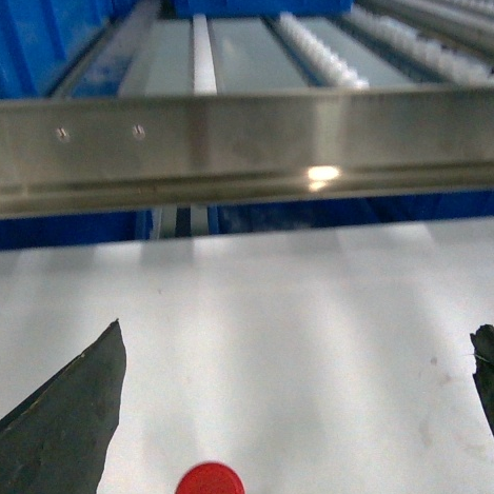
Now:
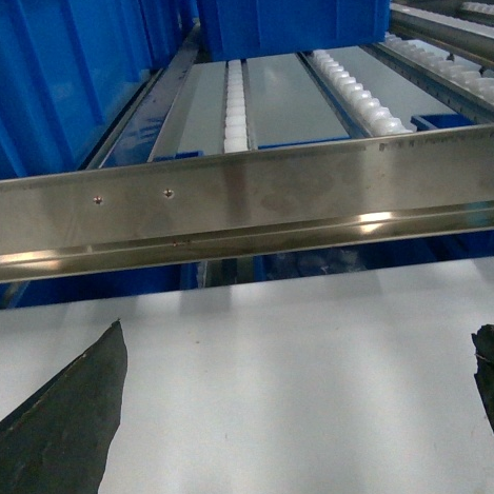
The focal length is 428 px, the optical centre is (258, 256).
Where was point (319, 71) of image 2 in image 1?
[286, 35]
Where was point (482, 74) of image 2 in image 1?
[442, 49]
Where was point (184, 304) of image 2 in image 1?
[145, 255]
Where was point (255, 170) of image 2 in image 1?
[229, 113]
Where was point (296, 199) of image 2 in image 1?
[267, 148]
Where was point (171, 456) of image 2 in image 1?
[133, 399]
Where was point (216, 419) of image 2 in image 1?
[179, 364]
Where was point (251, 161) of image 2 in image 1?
[225, 104]
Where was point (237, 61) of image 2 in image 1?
[202, 19]
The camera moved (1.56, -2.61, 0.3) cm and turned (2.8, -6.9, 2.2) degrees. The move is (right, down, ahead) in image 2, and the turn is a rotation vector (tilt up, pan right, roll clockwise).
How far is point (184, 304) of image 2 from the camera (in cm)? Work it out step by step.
Same point in image 1: (145, 255)
Lens distortion: small
With the camera's turn undone = (145, 255) rotated by (-2.8, 6.9, -2.2) degrees = (199, 279)
Shift in y = 279 - 304 = -25 px
Pixels from centre = 279 - 256 = 23 px
Depth = (focal length * move down - pixels from centre * move ahead) / shift = (428 * (-2.61) - 23 * 0.3) / (-25) = (-1117.08 - 6.9) / (-25) = -1123.98 / (-25) = 45.0 cm
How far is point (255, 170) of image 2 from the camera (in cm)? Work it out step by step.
Same point in image 1: (229, 113)
Lens distortion: small
With the camera's turn undone = (229, 113) rotated by (-2.8, 6.9, -2.2) degrees = (276, 136)
Shift in y = 136 - 170 = -34 px
Pixels from centre = 136 - 256 = -120 px
Depth = (focal length * move down - pixels from centre * move ahead) / shift = (428 * (-2.61) - (-120) * 0.3) / (-34) = (-1117.08 - (-36)) / (-34) = -1081.08 / (-34) = 31.8 cm
